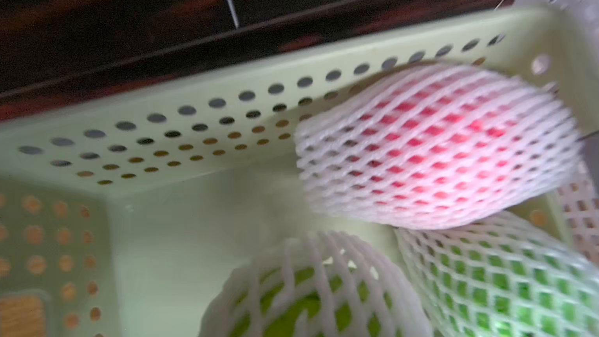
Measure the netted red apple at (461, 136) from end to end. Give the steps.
Physical span ~ 12.8 cm
Edges: (308, 194), (560, 100)
Span in pixels = sqrt((560 - 308)**2 + (194 - 100)**2) = 269 px
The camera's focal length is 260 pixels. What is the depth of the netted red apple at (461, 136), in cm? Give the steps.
Distance from the camera = focal length * physical span / span in pixels = 260 * 12.8 / 269 = 12.4 cm
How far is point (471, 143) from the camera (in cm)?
11.2
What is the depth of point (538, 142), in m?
0.118
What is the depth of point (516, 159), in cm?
11.6
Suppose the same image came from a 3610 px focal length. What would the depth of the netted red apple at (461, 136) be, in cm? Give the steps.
Distance from the camera = focal length * physical span / span in pixels = 3610 * 12.8 / 269 = 171.8 cm
